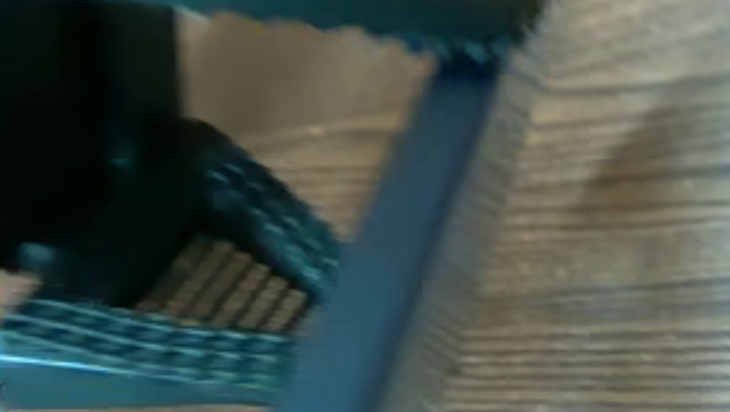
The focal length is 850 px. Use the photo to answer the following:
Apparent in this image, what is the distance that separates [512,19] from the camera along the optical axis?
0.094 metres

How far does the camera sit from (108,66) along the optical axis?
0.161 m

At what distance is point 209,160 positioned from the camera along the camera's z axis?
0.613 ft

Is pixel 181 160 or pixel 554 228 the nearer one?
pixel 181 160

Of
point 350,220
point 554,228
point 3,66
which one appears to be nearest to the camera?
point 3,66

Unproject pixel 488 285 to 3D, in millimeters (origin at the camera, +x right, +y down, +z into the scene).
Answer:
(42, 26, 288)

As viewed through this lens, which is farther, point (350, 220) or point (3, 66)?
point (350, 220)

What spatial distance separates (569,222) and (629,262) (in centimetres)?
2.4

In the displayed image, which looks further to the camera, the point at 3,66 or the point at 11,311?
the point at 11,311

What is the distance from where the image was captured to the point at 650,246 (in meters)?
0.262

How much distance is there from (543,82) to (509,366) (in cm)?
9.9

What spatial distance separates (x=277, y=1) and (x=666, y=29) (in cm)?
22.0

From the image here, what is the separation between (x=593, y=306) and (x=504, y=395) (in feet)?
0.133

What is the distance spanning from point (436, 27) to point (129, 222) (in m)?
0.099

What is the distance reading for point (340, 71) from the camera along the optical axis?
0.349m

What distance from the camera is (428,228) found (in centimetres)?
7.8

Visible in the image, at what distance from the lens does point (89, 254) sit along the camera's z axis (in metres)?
0.167

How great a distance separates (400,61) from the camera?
333 mm

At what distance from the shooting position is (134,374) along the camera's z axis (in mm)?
151

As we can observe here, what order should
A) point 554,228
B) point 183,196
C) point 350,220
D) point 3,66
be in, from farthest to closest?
point 350,220 → point 554,228 → point 183,196 → point 3,66

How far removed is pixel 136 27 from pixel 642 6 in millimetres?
189

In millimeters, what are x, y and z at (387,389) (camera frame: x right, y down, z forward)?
(2, 14, 69)

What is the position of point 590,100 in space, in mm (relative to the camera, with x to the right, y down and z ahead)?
(78, -36, 285)
